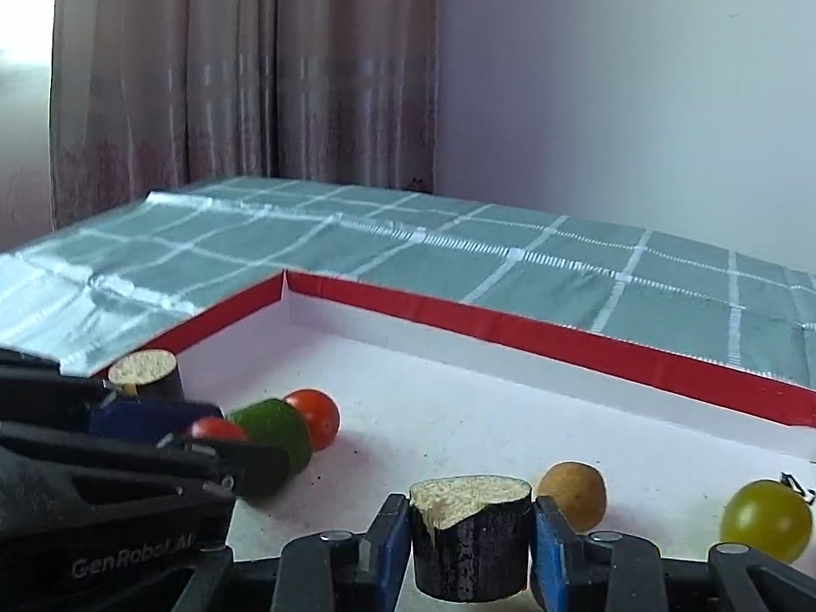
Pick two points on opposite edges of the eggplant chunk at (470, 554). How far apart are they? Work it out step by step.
Actual span ≈ 3.0 cm
Edge pixels: (470, 475), (470, 603)
Apparent span = 603 − 475 = 128 px
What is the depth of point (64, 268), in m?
0.421
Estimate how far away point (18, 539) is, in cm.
6.5
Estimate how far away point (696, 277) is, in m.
0.462
